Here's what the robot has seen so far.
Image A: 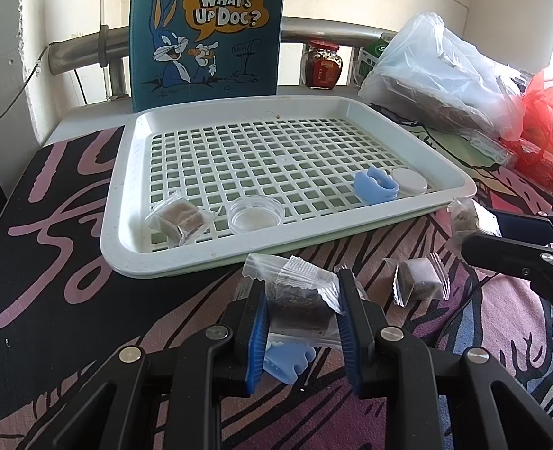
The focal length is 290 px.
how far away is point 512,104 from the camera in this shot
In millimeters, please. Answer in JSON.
{"answer_mm": 312}
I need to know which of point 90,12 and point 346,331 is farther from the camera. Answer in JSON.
{"answer": "point 90,12"}
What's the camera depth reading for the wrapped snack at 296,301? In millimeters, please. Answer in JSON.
{"answer_mm": 100}
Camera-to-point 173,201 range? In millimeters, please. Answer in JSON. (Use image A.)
{"answer_mm": 197}
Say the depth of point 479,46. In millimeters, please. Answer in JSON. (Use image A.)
{"answer_mm": 1607}
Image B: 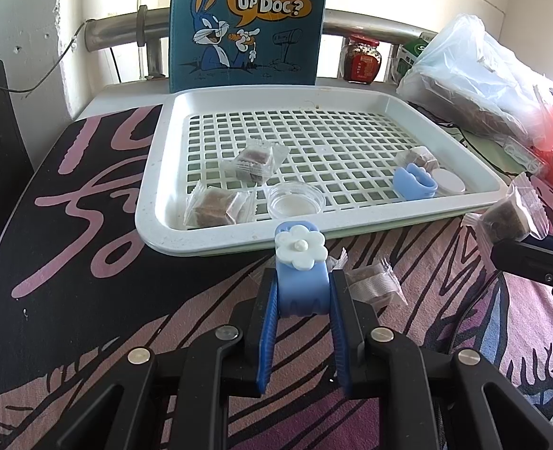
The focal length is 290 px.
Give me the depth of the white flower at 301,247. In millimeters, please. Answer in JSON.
{"answer_mm": 117}
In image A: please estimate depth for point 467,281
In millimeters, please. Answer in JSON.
{"answer_mm": 188}
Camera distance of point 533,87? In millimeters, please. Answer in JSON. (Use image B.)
{"answer_mm": 282}
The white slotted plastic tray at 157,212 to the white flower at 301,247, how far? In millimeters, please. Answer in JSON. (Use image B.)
{"answer_mm": 94}
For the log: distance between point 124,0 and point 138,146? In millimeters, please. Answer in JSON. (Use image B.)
{"answer_mm": 638}
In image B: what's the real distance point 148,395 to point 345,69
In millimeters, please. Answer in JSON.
{"answer_mm": 612}
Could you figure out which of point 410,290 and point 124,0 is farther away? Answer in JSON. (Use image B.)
{"answer": "point 124,0"}
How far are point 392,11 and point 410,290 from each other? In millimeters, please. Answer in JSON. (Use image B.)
{"answer_mm": 1905}
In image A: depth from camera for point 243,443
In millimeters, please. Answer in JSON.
{"answer_mm": 110}
